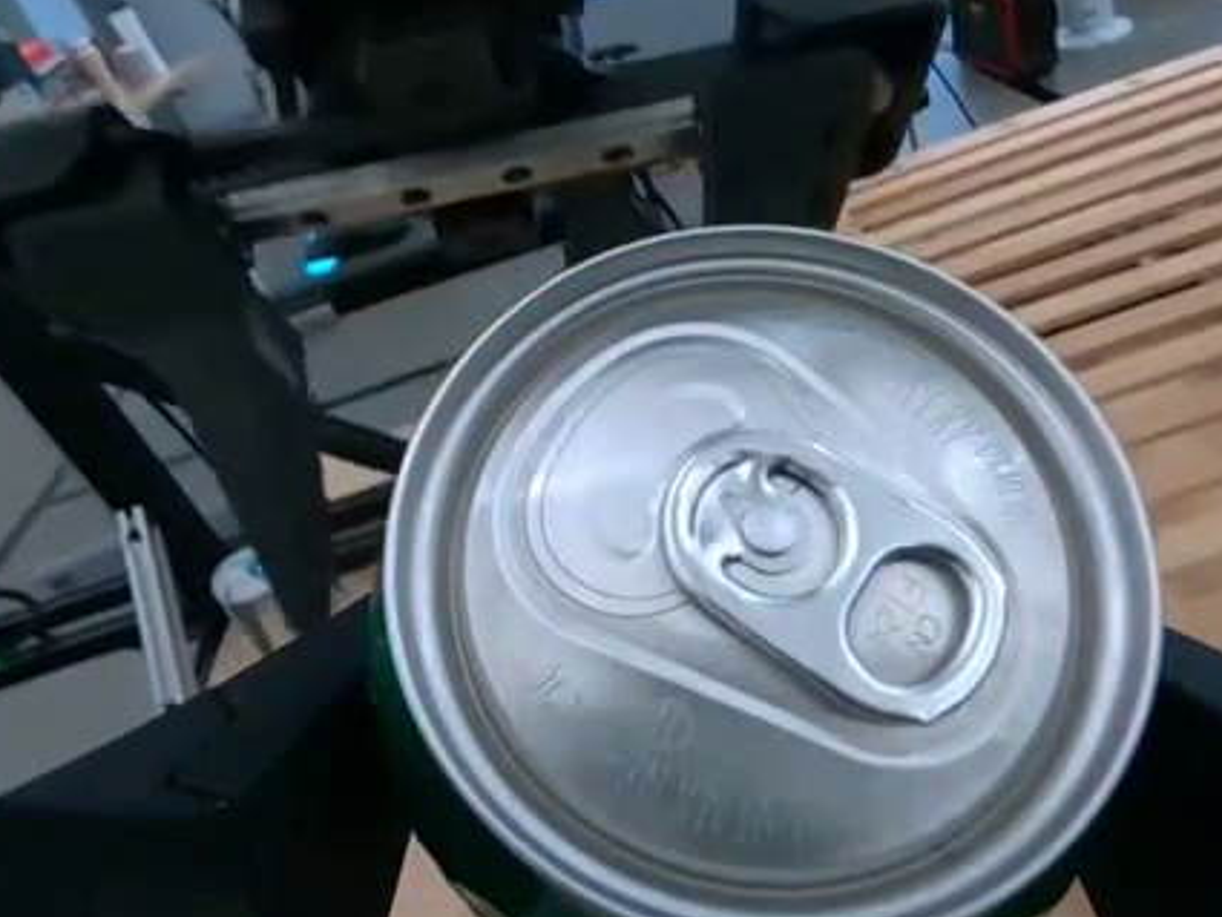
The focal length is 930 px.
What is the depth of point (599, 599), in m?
0.062
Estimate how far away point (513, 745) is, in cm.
6.0
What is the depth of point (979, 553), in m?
0.063
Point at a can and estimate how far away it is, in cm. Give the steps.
Position in the image: (772, 625)
Edge pixels: (383, 590), (1157, 590)
Size in the image = 1157 - 383 = 774 px
True size: about 5.3 cm
Depth = focal length * true size / size in the image = 930 * 5.3 / 774 = 6.4 cm
